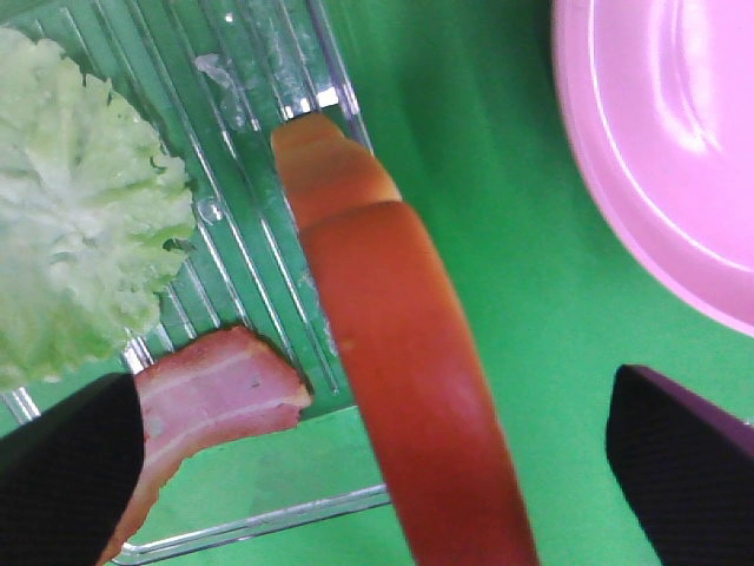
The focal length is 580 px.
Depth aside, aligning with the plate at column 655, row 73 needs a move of 0.09 metres to the right and 0.06 metres up.
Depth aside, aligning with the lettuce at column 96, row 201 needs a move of 0.10 metres to the left and 0.02 metres up.
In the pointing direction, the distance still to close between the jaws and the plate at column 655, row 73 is 0.09 metres.
